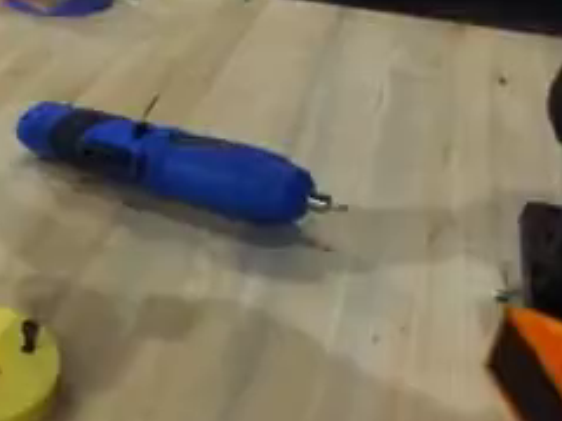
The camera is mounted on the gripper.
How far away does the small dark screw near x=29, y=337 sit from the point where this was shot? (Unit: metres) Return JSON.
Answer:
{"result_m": 0.390}
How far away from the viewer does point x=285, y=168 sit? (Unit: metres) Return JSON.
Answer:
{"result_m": 0.537}
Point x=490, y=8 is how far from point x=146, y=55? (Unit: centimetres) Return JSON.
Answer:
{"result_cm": 136.0}
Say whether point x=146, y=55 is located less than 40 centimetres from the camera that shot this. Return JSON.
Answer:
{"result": false}
